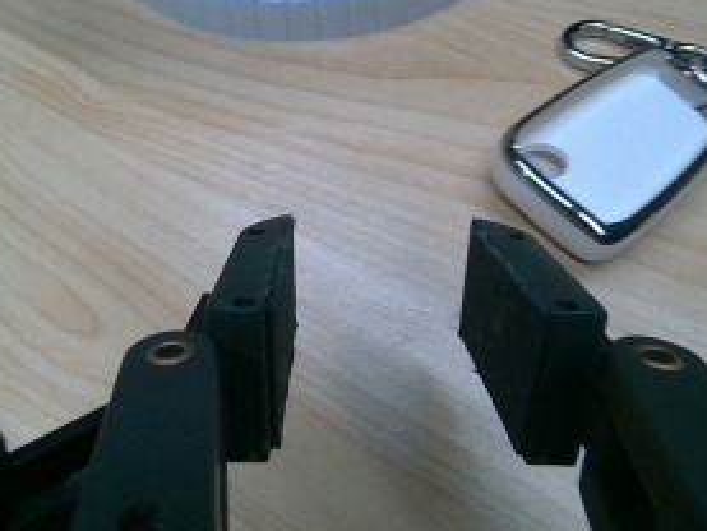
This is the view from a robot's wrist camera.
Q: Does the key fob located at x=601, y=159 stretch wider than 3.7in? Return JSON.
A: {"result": false}
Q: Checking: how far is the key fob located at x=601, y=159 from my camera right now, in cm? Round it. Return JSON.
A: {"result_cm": 14}
